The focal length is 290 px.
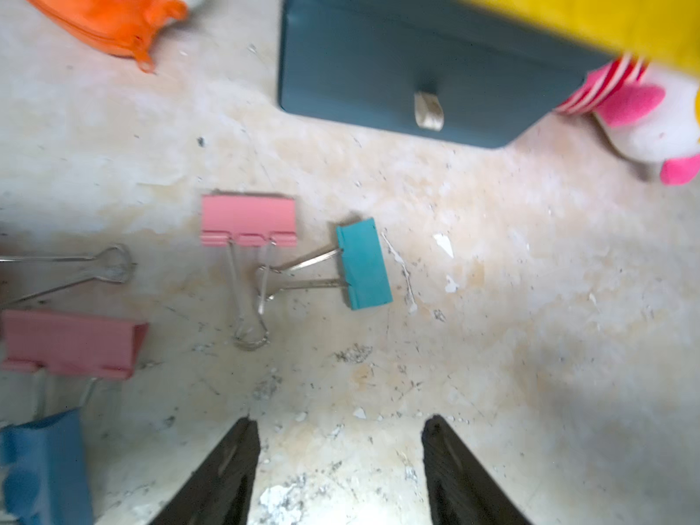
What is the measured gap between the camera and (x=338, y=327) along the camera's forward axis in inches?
7.13

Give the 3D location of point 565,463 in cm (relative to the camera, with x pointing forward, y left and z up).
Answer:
(20.4, -14.9, -13.1)

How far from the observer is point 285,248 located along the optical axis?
7.22 inches

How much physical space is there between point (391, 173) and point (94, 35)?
18.8cm

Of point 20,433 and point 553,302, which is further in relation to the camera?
point 553,302

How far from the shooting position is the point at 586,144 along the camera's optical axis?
0.296 metres

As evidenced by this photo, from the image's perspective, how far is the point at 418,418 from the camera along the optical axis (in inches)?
7.16

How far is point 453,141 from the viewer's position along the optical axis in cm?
23.7

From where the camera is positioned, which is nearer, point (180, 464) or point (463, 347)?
point (180, 464)

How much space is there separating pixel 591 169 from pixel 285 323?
1.047 feet

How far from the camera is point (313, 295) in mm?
182

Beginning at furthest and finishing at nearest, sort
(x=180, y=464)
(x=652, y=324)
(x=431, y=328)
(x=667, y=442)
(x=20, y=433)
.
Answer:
(x=652, y=324)
(x=667, y=442)
(x=431, y=328)
(x=180, y=464)
(x=20, y=433)

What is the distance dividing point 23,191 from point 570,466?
36.9 cm

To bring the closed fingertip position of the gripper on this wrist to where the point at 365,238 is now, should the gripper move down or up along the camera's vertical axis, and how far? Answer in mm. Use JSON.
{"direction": "up", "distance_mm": 65}

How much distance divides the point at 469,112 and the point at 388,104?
0.194ft

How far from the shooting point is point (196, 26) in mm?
202

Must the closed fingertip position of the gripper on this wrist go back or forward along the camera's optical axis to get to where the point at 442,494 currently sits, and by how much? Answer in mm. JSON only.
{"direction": "back", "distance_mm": 23}

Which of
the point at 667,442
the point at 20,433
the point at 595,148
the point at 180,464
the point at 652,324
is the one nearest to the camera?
the point at 20,433

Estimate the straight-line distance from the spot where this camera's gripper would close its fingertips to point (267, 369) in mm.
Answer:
83

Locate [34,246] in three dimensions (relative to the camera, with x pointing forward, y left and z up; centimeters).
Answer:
(14.7, 16.1, 0.8)

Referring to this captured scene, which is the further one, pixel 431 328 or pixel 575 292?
pixel 575 292

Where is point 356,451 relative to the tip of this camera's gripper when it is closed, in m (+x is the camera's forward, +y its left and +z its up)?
(0.072, -0.005, -0.050)

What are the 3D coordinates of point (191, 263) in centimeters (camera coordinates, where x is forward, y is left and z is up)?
(16.6, 9.0, 0.0)

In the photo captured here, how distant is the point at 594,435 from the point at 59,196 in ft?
1.226

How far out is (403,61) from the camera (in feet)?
0.548

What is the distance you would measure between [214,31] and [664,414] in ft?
1.451

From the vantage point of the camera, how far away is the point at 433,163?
23.4 centimetres
